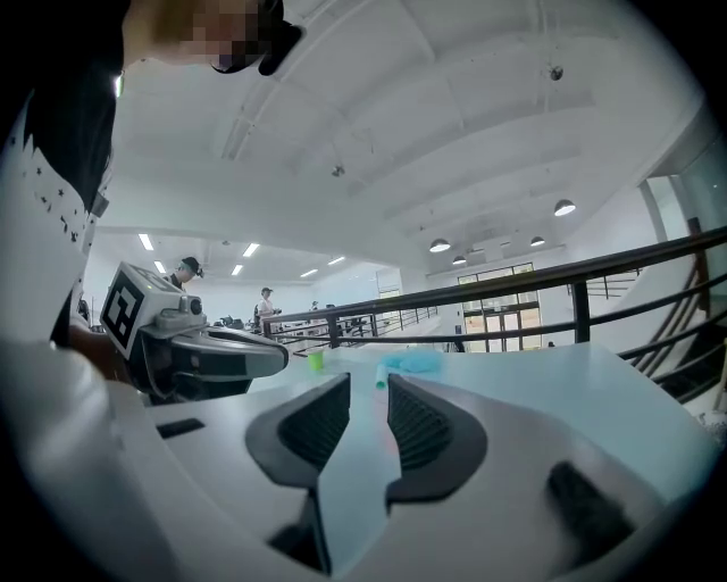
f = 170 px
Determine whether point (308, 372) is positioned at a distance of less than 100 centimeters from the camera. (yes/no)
Yes
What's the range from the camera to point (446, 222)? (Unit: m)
Point (446, 222) sits about 5.283 meters away.
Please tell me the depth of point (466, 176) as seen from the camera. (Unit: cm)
359.9 centimeters or so.
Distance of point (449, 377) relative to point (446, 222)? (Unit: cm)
It comes to 602.4 centimeters.
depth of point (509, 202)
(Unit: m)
4.081 meters, roughly.
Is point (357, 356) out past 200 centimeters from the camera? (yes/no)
No
